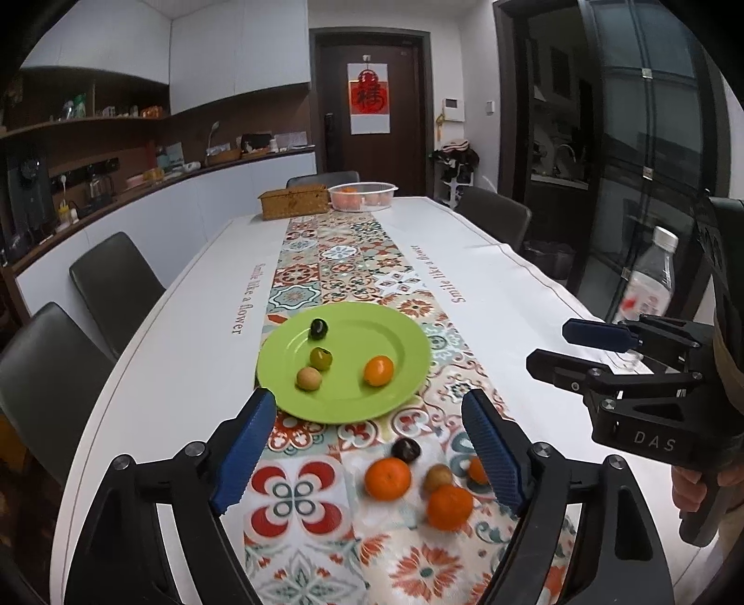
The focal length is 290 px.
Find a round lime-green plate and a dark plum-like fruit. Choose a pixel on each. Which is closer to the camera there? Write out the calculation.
Round lime-green plate: pixel (400, 346), depth ≈ 37.6 cm
Dark plum-like fruit: pixel (406, 449), depth ≈ 24.0 cm
Compare the depths: 24.0 < 37.6
Closer: dark plum-like fruit
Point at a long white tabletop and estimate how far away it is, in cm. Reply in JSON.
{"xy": [488, 274], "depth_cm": 56.4}
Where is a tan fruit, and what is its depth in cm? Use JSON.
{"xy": [438, 476], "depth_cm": 21.2}
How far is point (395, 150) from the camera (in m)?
2.191
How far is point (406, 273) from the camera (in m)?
0.574
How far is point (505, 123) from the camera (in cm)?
144.9
